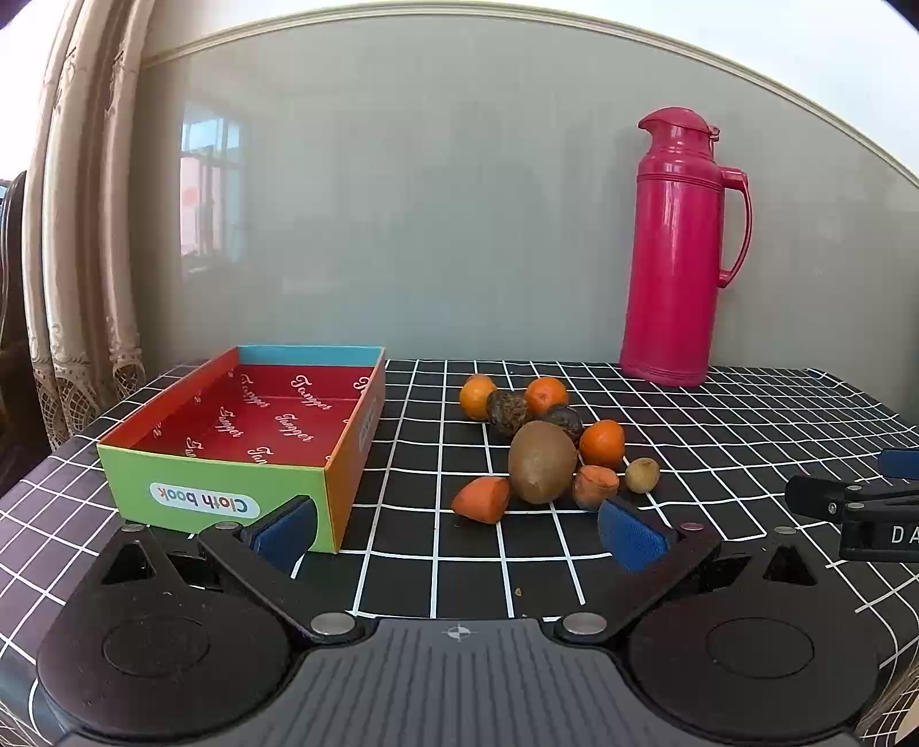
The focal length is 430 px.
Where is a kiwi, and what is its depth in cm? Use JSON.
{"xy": [544, 455], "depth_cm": 27.6}
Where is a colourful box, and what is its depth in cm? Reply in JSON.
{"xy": [263, 426], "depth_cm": 37.1}
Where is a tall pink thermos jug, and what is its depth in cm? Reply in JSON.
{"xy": [678, 276], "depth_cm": 49.1}
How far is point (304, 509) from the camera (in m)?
0.12
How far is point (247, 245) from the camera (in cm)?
55.9
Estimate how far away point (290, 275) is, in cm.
57.9
